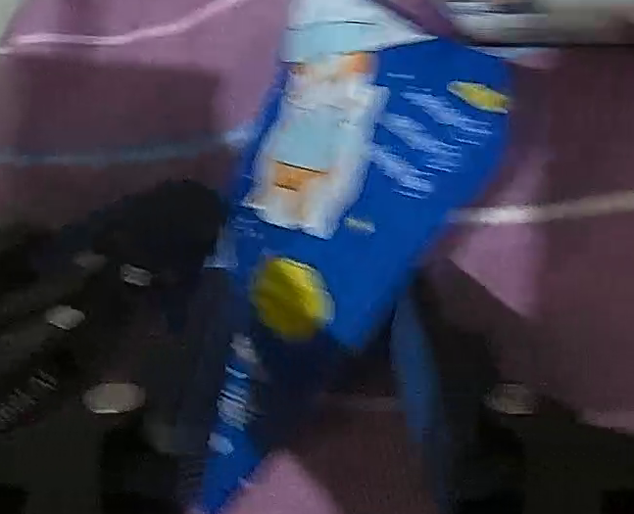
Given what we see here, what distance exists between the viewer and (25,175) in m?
0.20

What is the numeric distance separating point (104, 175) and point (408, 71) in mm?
108

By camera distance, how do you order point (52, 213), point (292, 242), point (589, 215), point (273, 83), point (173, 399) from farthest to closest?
point (52, 213) > point (273, 83) > point (292, 242) > point (589, 215) > point (173, 399)

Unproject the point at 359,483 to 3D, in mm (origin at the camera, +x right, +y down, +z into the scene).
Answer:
(9, 48, 121)

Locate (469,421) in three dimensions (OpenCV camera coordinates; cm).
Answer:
(2.1, 2.4, 8.3)

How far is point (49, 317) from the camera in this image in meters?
0.13

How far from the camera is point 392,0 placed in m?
0.15

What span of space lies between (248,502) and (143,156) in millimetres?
107

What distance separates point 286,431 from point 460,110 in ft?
0.26

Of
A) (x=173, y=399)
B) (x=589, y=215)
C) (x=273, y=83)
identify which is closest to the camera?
(x=173, y=399)

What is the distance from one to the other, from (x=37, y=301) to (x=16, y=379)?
2.7 cm

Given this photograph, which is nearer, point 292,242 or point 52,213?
point 292,242

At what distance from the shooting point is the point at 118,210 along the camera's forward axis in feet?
0.56

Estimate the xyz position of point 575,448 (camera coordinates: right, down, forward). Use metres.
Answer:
(0.035, 0.028, 0.075)

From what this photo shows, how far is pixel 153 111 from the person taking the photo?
180mm

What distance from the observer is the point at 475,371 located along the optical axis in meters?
0.09

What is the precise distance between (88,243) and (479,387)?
116 mm

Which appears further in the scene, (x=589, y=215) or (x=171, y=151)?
(x=171, y=151)

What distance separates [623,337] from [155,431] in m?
0.08

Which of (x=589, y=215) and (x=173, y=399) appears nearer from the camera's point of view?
(x=173, y=399)

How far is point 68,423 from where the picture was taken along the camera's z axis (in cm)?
7.9

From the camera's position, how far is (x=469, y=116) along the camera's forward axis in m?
0.12

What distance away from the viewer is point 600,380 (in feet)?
0.33
